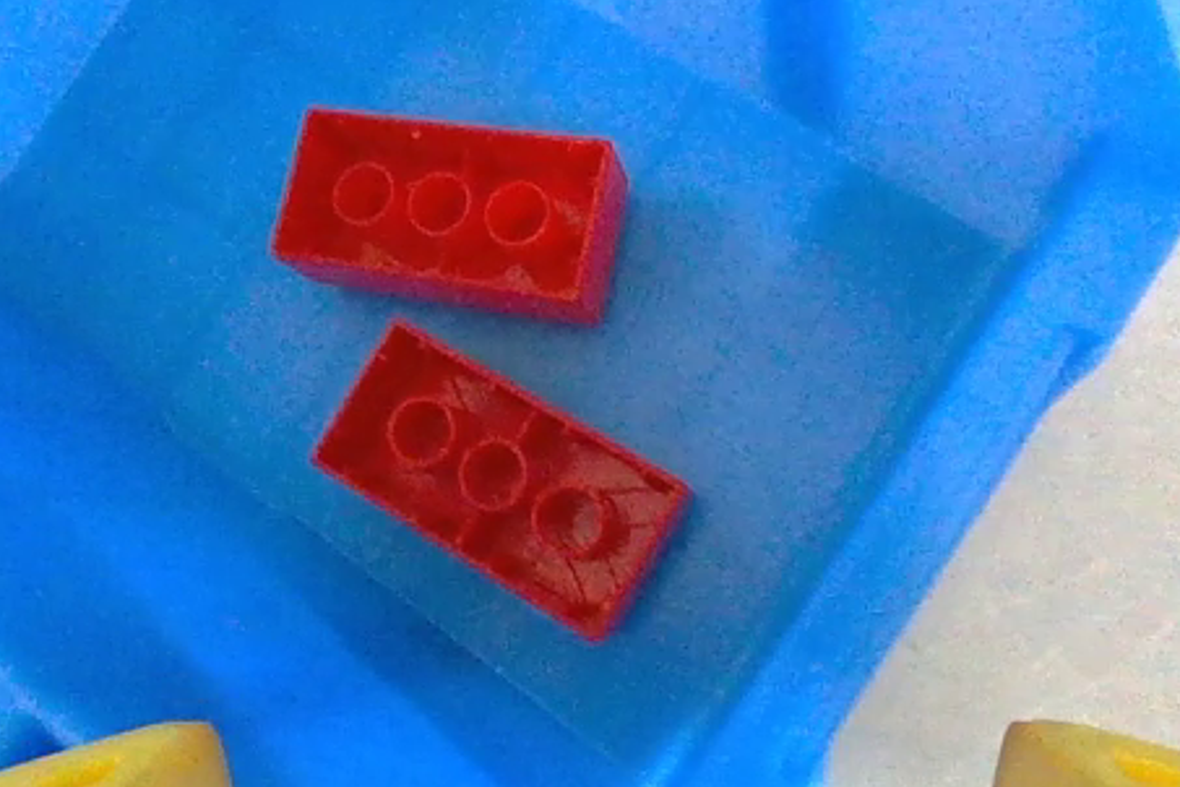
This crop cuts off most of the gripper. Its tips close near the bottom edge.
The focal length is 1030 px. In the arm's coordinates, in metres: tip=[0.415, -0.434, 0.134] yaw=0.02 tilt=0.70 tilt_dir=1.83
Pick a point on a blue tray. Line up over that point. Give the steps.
Blue tray: at (913, 79)
Going straight down, the gripper lands at: (714, 701)
Offset right in the picture ≈ 0.040 m
Offset up in the picture ≈ 0.100 m
Picture right, in the arm's axes = (cos(yaw), sin(yaw)) = (cos(0.02), sin(0.02)) = (1.000, 0.020)
Picture up, in the arm's axes = (-sin(yaw), cos(yaw)) = (-0.020, 1.000)
Move = offset right * picture right + offset up * picture up = 0.040 * (1.000, 0.020) + 0.100 * (-0.020, 1.000) = (0.038, 0.101) m
Target = tip + move = (0.415, -0.434) + (0.038, 0.101) = (0.453, -0.333) m
Distance to move = sqrt(0.038^2 + 0.101^2) = 0.108 m
Lined up before the move (within 0.02 m)? 0.108 >= 0.02, so no
